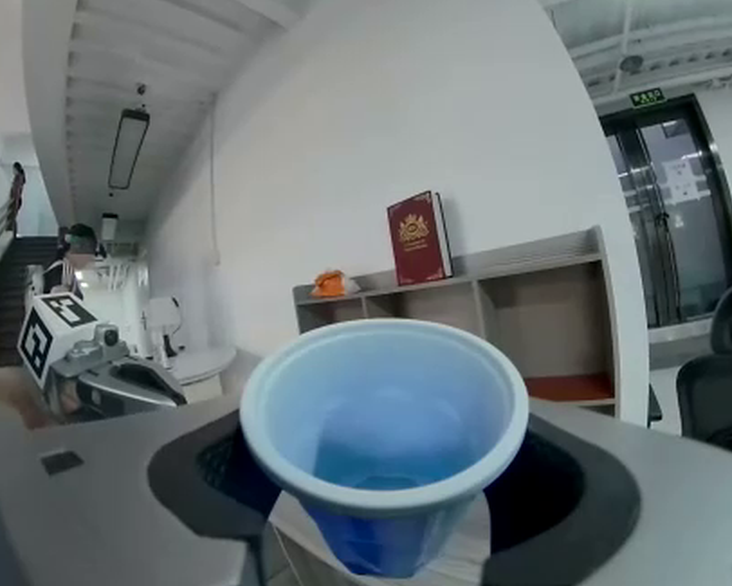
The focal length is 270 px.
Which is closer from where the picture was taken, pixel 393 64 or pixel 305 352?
pixel 305 352

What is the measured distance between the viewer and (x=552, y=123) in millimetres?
489

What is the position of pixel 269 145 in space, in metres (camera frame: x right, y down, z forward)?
(-0.501, -0.733, 1.226)

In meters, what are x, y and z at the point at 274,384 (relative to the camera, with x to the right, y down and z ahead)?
(-0.026, 0.026, 0.076)

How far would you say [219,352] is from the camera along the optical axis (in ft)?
5.004

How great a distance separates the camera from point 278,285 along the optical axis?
4.043 feet

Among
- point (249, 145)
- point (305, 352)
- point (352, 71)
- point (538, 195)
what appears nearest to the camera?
point (305, 352)

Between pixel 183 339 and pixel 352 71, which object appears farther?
pixel 183 339

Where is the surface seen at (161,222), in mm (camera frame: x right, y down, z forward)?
(-2519, -798, 2878)

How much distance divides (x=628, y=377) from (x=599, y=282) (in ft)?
0.803

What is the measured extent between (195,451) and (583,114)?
802 millimetres

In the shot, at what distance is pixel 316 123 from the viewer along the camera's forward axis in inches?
39.27

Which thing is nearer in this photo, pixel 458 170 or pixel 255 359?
pixel 458 170

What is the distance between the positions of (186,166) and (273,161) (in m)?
1.651

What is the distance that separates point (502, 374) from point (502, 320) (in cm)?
64.1

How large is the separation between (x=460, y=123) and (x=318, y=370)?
785 millimetres

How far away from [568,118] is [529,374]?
2.104 feet

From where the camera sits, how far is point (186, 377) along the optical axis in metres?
1.064

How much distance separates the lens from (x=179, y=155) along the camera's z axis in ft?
7.804

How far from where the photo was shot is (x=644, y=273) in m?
1.784

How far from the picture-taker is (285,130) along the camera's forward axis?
1.133m

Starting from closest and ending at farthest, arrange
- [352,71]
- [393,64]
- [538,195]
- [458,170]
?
[538,195], [458,170], [393,64], [352,71]

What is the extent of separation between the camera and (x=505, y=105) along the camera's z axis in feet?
1.805
